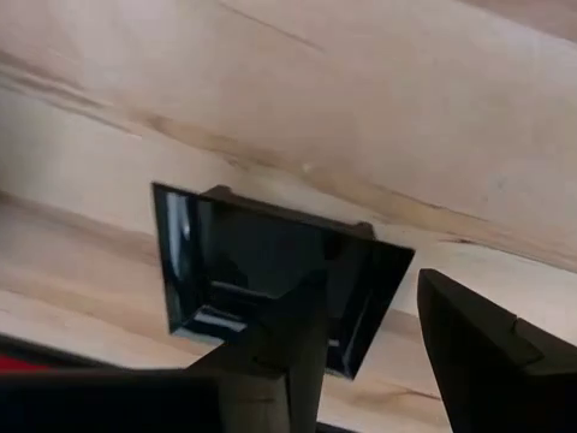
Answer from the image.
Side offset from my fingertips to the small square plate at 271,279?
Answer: 32 millimeters left
